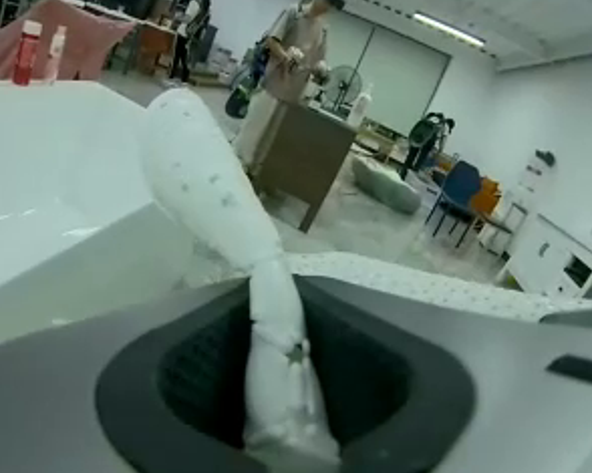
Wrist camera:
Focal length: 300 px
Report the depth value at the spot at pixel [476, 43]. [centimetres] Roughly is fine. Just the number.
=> 361
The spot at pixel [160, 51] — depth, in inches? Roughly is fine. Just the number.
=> 144
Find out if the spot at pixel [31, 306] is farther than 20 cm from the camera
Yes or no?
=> yes
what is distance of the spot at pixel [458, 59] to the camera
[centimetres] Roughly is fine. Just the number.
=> 426
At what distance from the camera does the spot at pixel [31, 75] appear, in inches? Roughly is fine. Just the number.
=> 28
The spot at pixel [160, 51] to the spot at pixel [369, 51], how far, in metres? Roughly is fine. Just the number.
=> 3.53
